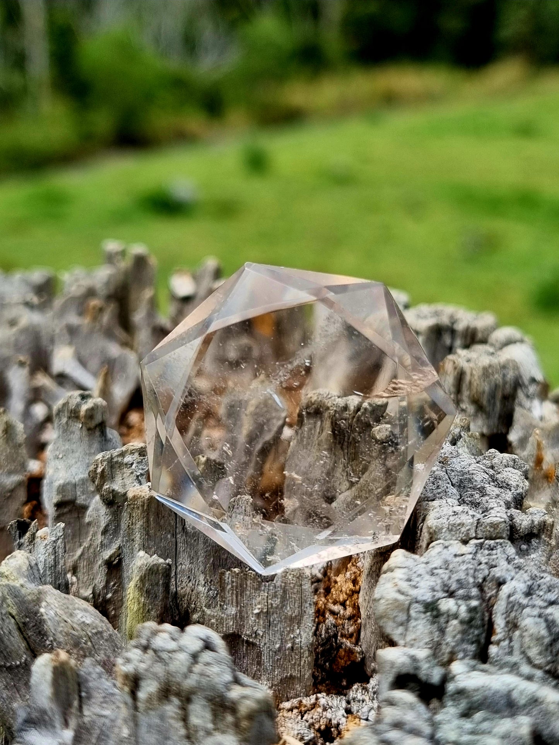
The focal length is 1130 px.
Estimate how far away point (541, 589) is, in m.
0.190
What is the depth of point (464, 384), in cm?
21.9
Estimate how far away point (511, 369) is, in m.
0.220
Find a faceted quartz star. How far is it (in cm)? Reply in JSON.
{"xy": [294, 418], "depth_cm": 20.9}
